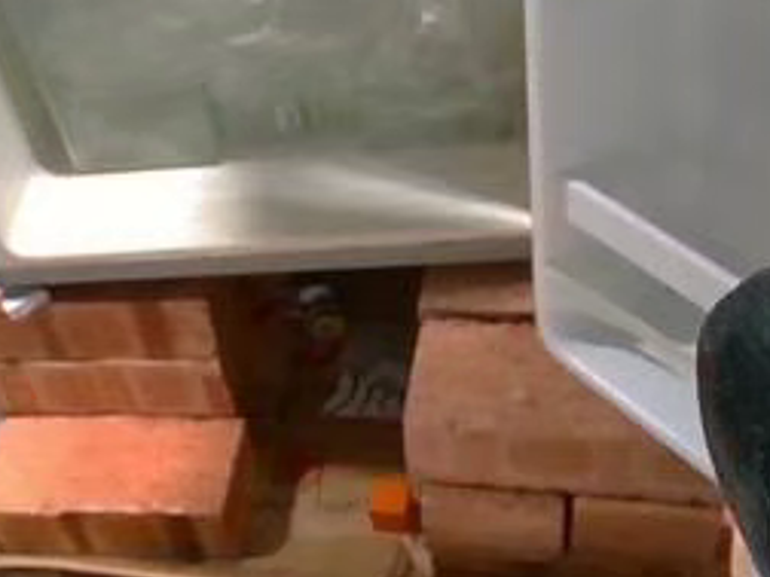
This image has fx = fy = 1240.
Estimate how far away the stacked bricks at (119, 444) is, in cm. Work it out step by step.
Actual span: about 21.5 cm
Endpoints: (117, 553), (122, 284)
Span in the image = sqrt((122 - 117)^2 + (553 - 284)^2) = 269 px
Distance = focal length * actual span / span in the image = 1240 * 21.5 / 269 = 99.1 cm
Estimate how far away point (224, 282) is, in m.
0.92
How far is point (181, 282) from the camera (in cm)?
90.9
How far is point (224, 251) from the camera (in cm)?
86.8
